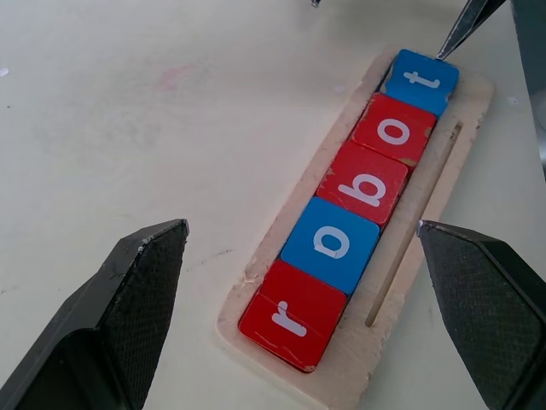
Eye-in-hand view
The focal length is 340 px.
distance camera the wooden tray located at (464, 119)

Around 6.4 in

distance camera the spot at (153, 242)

Around 3.0 in

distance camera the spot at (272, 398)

Around 4.9 in

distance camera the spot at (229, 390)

Around 4.9 in

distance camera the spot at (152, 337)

Around 3.0 in

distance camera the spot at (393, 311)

Around 5.1 in

